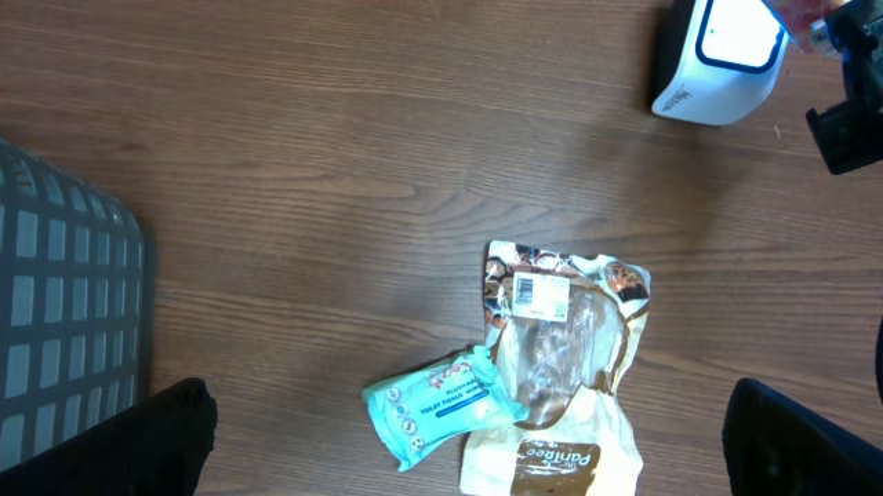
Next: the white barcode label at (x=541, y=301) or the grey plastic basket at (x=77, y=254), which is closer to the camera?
The grey plastic basket
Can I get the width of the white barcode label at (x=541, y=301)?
4.7 cm
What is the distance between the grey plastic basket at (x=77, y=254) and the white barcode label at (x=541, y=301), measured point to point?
34.4 cm
